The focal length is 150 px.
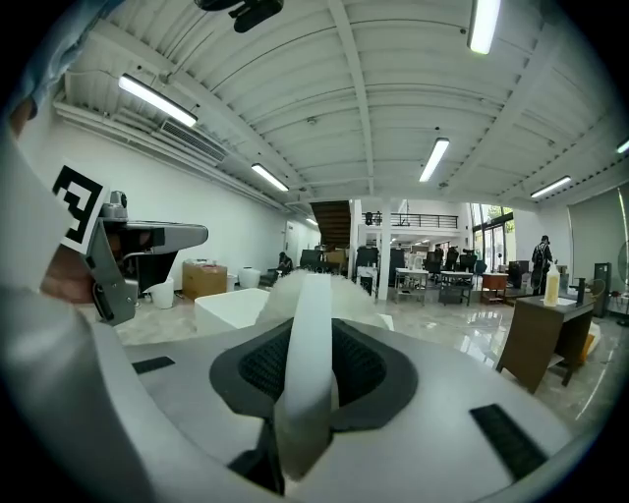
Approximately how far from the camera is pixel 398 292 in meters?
3.123

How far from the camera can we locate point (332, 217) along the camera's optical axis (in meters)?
4.921

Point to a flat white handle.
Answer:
(310,335)

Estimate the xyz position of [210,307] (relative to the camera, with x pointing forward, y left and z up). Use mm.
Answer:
(929, 784, -453)

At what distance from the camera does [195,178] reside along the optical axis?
2490 millimetres

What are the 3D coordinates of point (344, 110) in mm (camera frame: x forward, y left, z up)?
(1503, -365, 1749)

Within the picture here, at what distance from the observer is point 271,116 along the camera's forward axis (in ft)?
5.385

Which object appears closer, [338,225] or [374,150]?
[374,150]

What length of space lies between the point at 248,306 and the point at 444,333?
2.625m

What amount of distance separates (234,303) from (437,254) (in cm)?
460.9

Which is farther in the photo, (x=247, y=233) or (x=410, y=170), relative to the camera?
(x=247, y=233)

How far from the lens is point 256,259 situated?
4.277 metres

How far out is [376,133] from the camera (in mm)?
1815

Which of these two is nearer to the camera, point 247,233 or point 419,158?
point 419,158

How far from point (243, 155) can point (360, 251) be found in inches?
137.22

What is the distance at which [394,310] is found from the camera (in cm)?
259.8

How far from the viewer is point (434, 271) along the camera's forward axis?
129.06 inches

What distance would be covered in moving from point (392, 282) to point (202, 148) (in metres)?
4.973
